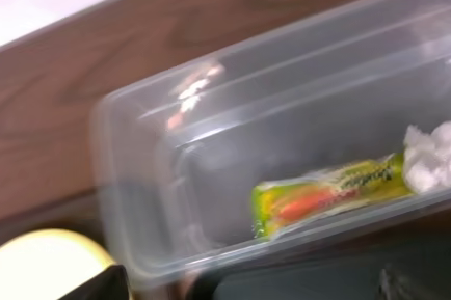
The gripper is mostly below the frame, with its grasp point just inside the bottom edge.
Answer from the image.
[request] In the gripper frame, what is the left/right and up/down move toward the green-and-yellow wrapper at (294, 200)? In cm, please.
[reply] right: 3.5, down: 5.7
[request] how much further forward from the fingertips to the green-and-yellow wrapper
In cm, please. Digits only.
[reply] 15.6
